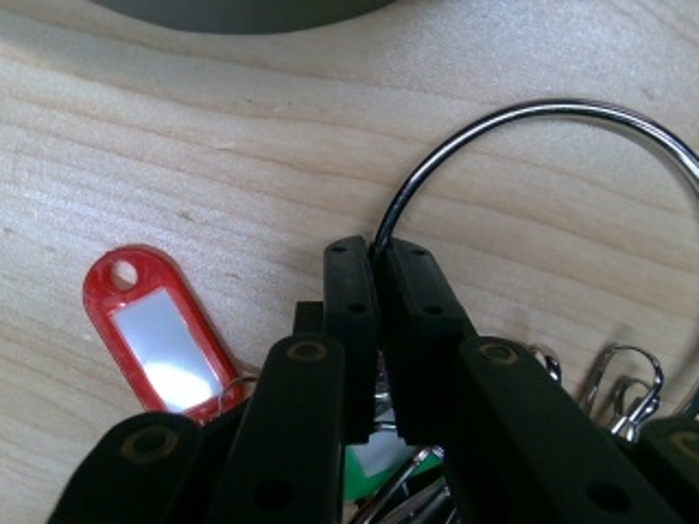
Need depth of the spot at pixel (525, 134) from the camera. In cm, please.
I'd estimate 10.2 cm.
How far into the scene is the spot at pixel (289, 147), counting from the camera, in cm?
The spot at pixel (289, 147) sits about 10.0 cm away.
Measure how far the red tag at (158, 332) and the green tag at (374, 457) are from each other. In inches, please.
About 2.2 in apart.
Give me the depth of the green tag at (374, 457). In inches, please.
The camera is 3.9 in from the green tag at (374, 457).
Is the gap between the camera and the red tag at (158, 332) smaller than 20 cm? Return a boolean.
true
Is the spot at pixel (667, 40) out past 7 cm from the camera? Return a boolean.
true
